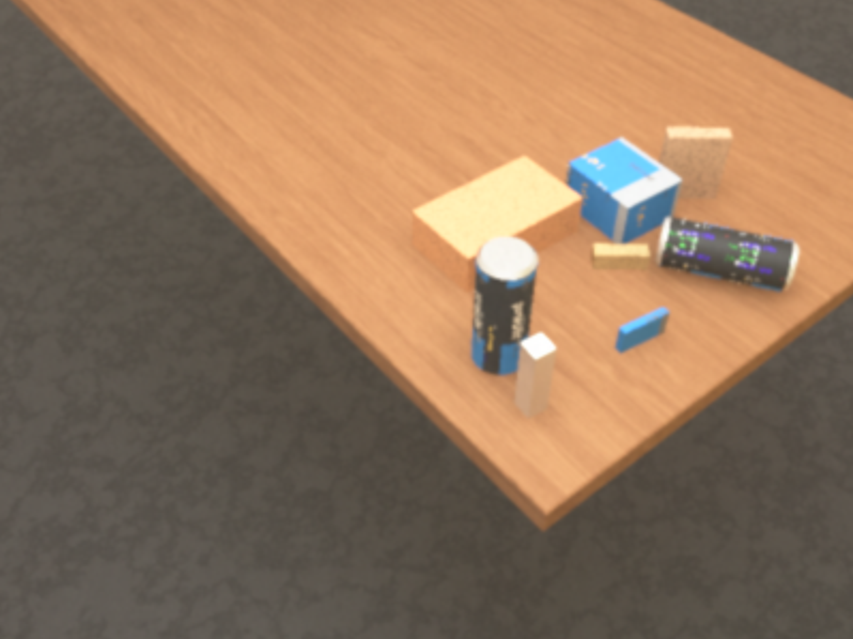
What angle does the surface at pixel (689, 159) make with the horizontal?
90°.

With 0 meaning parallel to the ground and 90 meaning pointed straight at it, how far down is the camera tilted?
47°.

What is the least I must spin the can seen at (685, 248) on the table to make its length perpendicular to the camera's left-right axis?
72°.

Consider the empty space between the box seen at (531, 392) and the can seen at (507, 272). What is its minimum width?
1.1 inches.

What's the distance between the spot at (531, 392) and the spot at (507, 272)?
4.4 inches.

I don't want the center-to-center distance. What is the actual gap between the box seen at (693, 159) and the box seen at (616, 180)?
0.4 inches.

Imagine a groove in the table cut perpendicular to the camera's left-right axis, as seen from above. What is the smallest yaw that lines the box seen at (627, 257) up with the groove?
89°.

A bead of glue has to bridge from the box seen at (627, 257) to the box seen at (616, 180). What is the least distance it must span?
0.7 inches.

